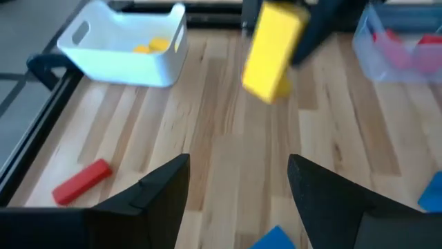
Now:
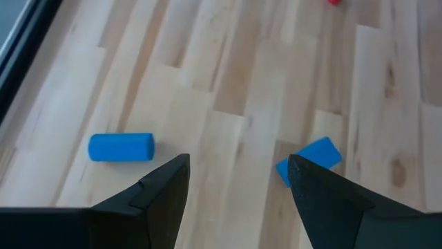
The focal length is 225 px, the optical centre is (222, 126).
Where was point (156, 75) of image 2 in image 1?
[124, 183]
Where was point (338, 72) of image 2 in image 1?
[288, 155]
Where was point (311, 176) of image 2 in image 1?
on the gripper
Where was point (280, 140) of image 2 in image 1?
[239, 232]
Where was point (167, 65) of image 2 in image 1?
[134, 172]
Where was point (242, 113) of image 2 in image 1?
[202, 208]
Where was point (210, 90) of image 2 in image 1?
hidden
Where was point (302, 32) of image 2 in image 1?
[251, 125]
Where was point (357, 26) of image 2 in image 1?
[298, 111]
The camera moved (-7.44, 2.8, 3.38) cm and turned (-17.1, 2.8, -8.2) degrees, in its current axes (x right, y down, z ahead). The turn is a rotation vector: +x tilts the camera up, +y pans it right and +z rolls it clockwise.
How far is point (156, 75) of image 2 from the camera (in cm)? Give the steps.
Match in image 1: (124, 183)
Lens distortion: small
With the camera's turn undone = (124, 183) rotated by (17.1, -2.8, 8.2) degrees = (110, 100)
Disparity in x = 110 − 156 = -46 px
Pixels from centre = 110 − 222 = -112 px
Depth = (focal length × move right − pixels from centre × move ahead) ÷ disparity = (225 × (-7.44) − (-112) × 3.38) ÷ (-46) = (-1674 − (-378.56)) ÷ (-46) = -1295.44 ÷ (-46) = 28.2 cm
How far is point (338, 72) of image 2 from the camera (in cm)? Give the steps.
Match in image 1: (288, 155)
Lens distortion: small
With the camera's turn undone = (288, 155) rotated by (17.1, -2.8, 8.2) degrees = (276, 96)
Disparity in x = 276 − 338 = -62 px
Pixels from centre = 276 − 222 = 54 px
Depth = (focal length × move right − pixels from centre × move ahead) ÷ disparity = (225 × (-7.44) − 54 × 3.38) ÷ (-62) = (-1674 − 182.52) ÷ (-62) = -1856.52 ÷ (-62) = 29.9 cm
